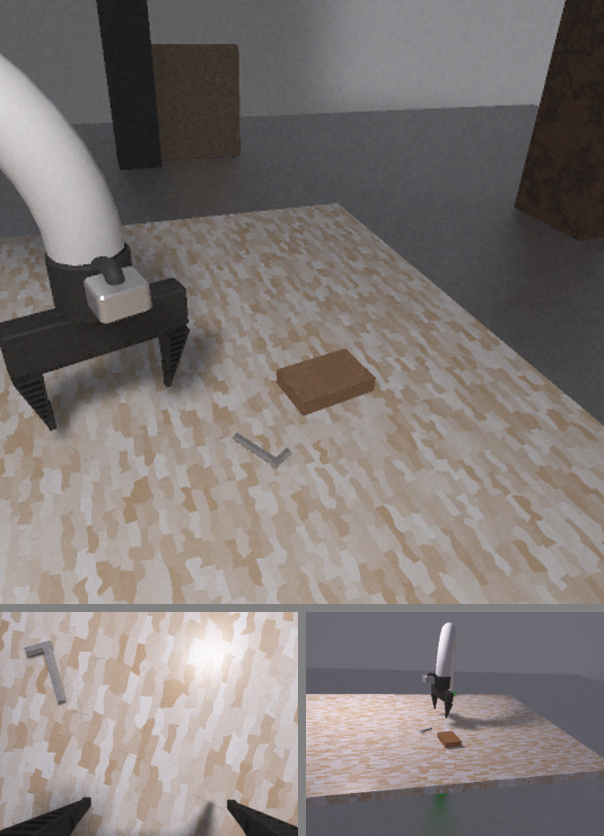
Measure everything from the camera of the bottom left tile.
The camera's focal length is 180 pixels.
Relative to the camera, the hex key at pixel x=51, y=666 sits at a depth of 16.7 centimeters.
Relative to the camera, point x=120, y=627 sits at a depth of 17.1 centimeters.
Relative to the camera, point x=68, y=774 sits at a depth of 17.7 centimeters.
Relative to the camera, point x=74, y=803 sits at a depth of 13.7 centimeters.
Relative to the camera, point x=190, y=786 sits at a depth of 17.2 centimeters.
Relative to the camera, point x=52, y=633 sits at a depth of 17.4 centimeters.
